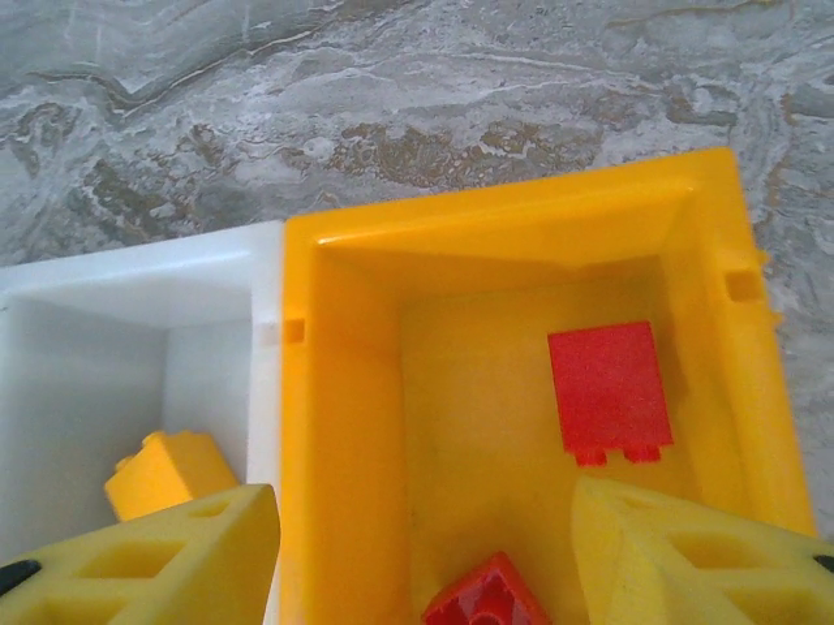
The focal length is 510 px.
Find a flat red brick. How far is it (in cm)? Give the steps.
Position in the image: (611, 392)
Endpoints: (600, 327), (619, 451)
Size in the image = sqrt((619 - 600)^2 + (451 - 327)^2) = 125 px
True size: about 3.8 cm
Distance = focal length * true size / size in the image = 510 * 3.8 / 125 = 15.5 cm
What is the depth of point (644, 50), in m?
0.211
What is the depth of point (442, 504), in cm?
19.4
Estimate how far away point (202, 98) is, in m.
0.276
